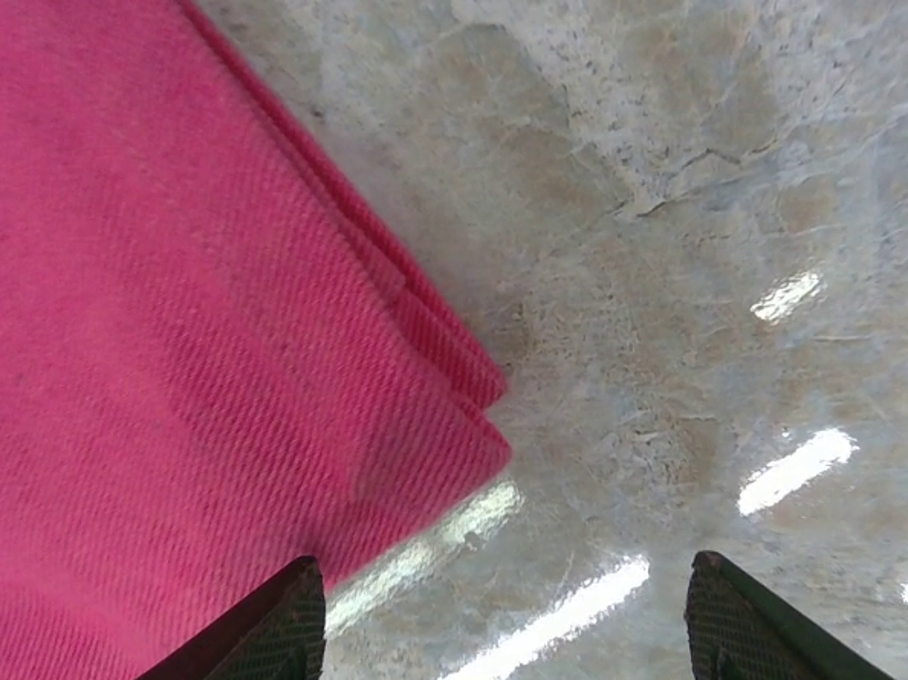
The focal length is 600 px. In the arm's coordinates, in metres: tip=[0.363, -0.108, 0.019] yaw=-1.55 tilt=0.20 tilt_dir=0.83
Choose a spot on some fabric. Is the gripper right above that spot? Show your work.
Fabric: pixel (242, 388)
Where the gripper would land: (517, 540)
Error right in the picture: about -0.042 m
Error up in the picture: about 0.031 m
Picture right, in the arm's axes = (cos(yaw), sin(yaw)) = (cos(-1.55), sin(-1.55)) = (0.021, -1.000)
Picture up, in the arm's axes = (-sin(yaw), cos(yaw)) = (1.000, 0.021)
Move = error right * picture right + error up * picture up = -0.042 * (0.021, -1.000) + 0.031 * (1.000, 0.021) = (0.030, 0.043) m
Goal = tip + move = (0.363, -0.108) + (0.030, 0.043) = (0.393, -0.065) m
Length of the move = sqrt(0.030^2 + 0.043^2) = 0.052 m
Lined up (within 0.02 m)? 0.052 >= 0.02, so no
